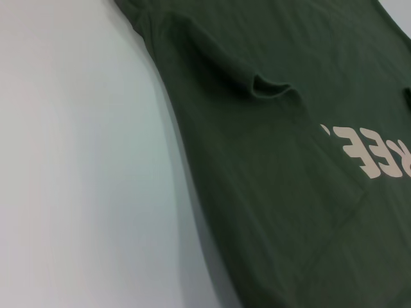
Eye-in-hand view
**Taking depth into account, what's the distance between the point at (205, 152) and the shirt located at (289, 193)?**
~6.7 centimetres

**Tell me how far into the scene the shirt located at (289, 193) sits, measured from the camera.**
~27.1 centimetres

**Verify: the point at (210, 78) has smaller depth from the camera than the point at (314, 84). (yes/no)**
Yes

